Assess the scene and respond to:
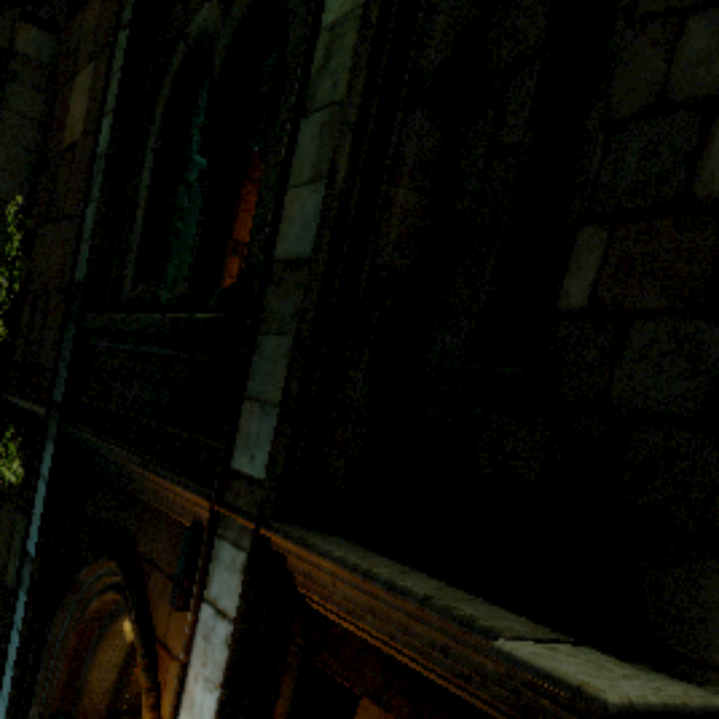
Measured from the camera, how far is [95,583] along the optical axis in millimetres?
6009

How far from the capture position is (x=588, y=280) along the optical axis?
289cm

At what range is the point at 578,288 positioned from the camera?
2918 millimetres

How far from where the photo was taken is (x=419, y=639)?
2.73 metres

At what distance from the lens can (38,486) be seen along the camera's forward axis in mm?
7231

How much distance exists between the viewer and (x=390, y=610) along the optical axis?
2.88 m

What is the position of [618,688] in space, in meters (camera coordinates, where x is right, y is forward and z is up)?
(0.63, 1.93, -0.80)

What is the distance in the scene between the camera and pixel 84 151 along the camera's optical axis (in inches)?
357

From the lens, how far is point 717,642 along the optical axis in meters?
2.18

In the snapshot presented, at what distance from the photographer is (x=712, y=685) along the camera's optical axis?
2191 mm

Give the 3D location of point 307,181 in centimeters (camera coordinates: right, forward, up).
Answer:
(-22, 402, 72)

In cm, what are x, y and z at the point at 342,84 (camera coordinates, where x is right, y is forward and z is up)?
(-6, 393, 108)
